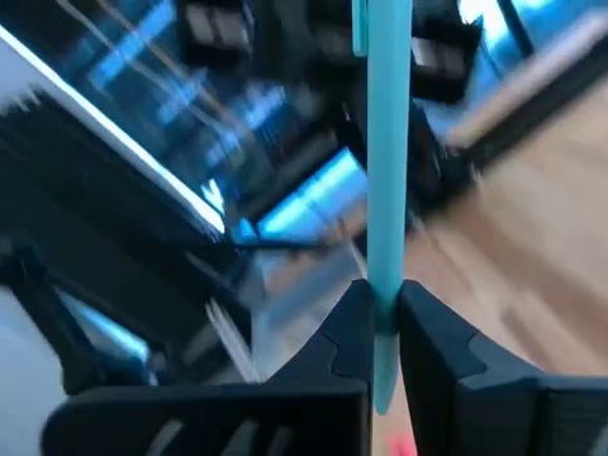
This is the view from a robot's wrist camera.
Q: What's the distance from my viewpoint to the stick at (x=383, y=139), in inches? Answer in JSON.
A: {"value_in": 3.5}
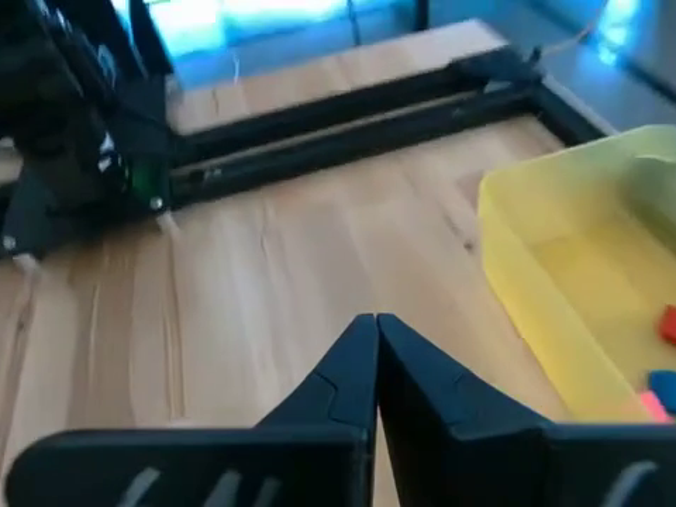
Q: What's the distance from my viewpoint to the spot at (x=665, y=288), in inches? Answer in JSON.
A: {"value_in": 10.4}
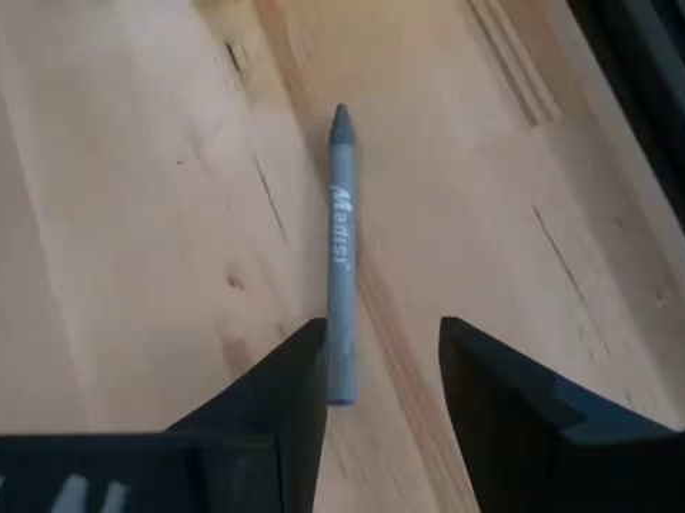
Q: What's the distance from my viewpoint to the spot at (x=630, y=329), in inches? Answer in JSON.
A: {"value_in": 5.2}
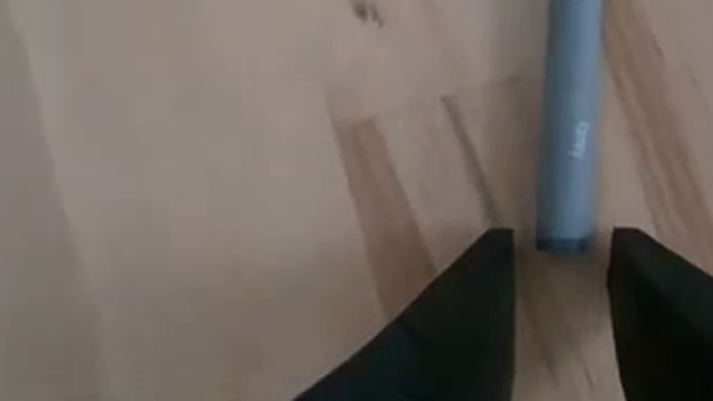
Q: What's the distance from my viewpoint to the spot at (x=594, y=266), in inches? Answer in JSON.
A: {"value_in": 4.2}
